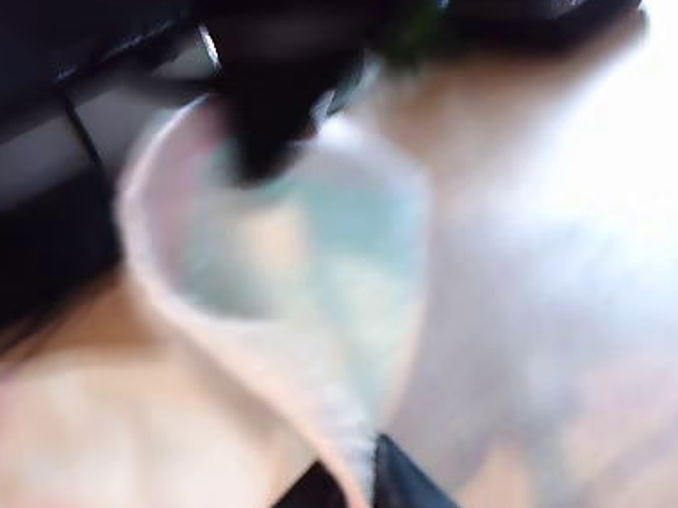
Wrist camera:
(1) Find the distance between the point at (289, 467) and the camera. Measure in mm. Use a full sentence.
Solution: Looking through the camera, the point at (289, 467) is about 368 millimeters away.
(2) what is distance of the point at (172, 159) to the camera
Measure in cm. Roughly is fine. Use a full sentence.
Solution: From where the picture was taken, the point at (172, 159) is about 20 centimeters away.
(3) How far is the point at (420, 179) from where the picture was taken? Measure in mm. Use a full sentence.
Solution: The camera is separated from the point at (420, 179) by 537 millimeters.
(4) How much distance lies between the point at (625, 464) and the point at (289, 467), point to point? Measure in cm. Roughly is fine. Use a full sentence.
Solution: The segment joining the point at (625, 464) and the point at (289, 467) has a length of 15 centimeters.
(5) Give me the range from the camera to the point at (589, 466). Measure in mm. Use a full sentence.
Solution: The point at (589, 466) lies at roughly 327 millimeters from the camera.
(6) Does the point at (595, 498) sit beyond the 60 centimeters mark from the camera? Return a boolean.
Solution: false
